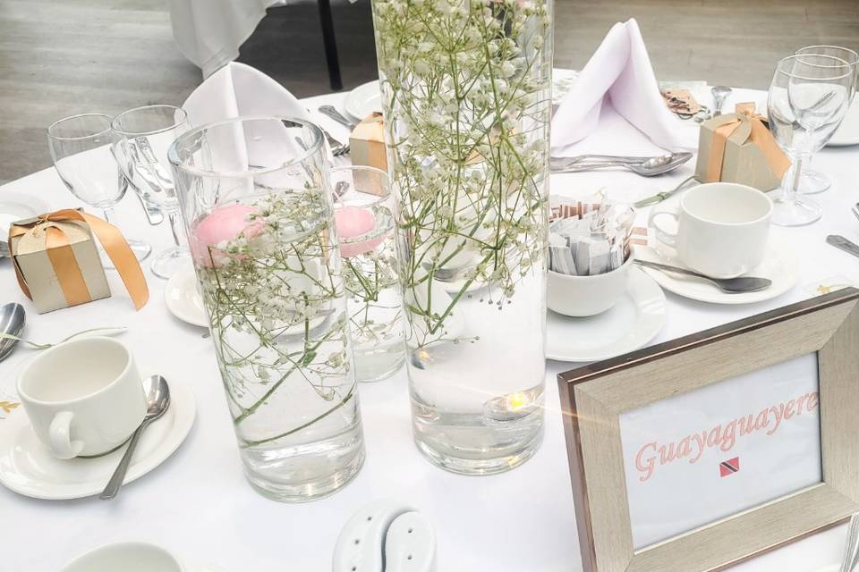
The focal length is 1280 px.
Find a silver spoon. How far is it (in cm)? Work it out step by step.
Pixel: (718, 281)
Edges: (635, 262), (768, 287)
Size in the image = √((768 - 635)² + (287 - 262)²) = 135 px
Actual size ≈ 12.0 cm
Depth = focal length · actual size / size in the image = 1280 · 12.0 / 135 = 113.8 cm
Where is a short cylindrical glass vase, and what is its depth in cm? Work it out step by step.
Pixel: (274, 299)
Edges: (239, 120), (311, 498)
Size in the image = √((311 - 239)² + (498 - 120)²) = 385 px
Actual size ≈ 27.8 cm
Depth = focal length · actual size / size in the image = 1280 · 27.8 / 385 = 92.4 cm
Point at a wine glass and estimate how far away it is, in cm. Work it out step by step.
Pixel: (154, 169)
Edges: (141, 108), (172, 274)
Size in the image = √((172 - 141)² + (274 - 108)²) = 169 px
Actual size ≈ 16.2 cm
Depth = focal length · actual size / size in the image = 1280 · 16.2 / 169 = 122.7 cm
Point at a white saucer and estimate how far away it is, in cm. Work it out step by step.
Pixel: (713, 295)
Edges: (650, 275), (797, 277)
Size in the image = √((797 - 650)² + (277 - 275)²) = 147 px
Actual size ≈ 13.3 cm
Depth = focal length · actual size / size in the image = 1280 · 13.3 / 147 = 115.8 cm
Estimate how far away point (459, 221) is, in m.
0.91
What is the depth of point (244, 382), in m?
0.94
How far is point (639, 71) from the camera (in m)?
1.41
